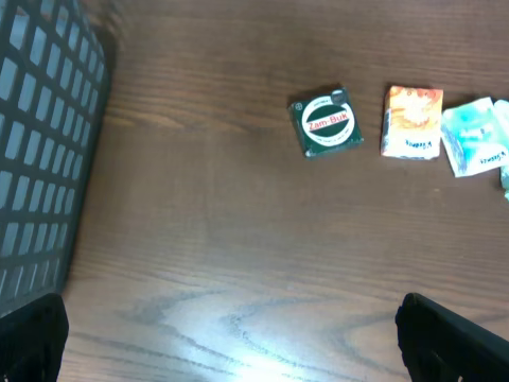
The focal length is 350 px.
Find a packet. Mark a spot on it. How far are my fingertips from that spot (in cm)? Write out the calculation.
Where the fingertips would meet: pixel (224, 313), depth ≈ 9.5 cm
Packet: pixel (410, 139), depth ≈ 36.1 cm
Ahead = object depth - fingertip depth = 36.1 - 9.5 = 26.6 cm
Right of the fingertips ≈ 19.4 cm
Down from the fingertips ≈ -8.9 cm
Straight-line distance = √(ahead² + right² + down²) = √(26.6² + 19.4² + (-8.9)²) = 34.1 cm
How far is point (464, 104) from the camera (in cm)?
36.0
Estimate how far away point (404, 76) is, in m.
0.398
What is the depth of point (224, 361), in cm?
37.2
